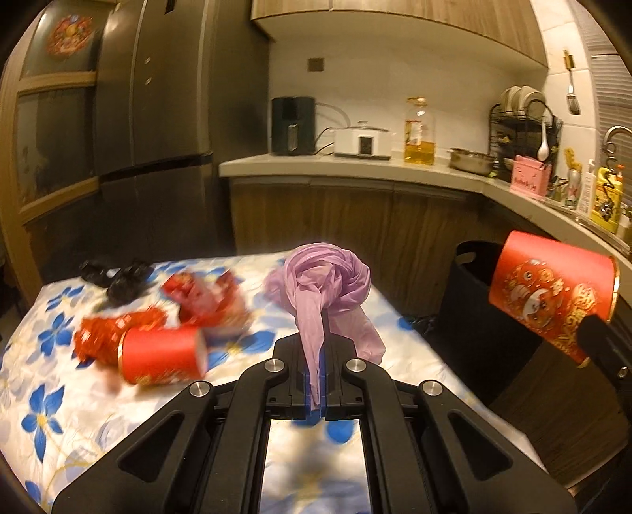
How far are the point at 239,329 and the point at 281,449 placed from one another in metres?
0.135

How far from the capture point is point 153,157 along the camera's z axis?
0.723 metres

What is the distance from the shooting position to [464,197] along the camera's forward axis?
754mm

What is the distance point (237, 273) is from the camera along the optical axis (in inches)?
16.71

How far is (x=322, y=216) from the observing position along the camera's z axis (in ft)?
2.889

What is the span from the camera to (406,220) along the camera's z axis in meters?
0.836

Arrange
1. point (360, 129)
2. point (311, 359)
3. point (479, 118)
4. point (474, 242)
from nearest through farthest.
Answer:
point (311, 359), point (474, 242), point (360, 129), point (479, 118)

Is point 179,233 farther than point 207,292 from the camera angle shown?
Yes

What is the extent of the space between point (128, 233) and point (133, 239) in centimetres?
4.4

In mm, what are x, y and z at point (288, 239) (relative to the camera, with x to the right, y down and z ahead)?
(-101, -76, 947)

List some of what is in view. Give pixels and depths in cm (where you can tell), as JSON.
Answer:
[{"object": "table", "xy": [59, 403]}, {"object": "smaller red cup", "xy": [161, 359], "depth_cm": 18.0}, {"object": "purple bag", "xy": [322, 284], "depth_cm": 11.5}]

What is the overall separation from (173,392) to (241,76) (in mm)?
1153

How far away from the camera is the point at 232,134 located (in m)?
0.882

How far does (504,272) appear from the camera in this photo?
11.2cm

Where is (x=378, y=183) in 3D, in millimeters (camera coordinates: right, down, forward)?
(222, -260, 796)

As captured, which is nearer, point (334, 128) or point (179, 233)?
point (179, 233)

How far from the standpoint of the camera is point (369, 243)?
89.8 centimetres

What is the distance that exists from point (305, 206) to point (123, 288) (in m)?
0.681
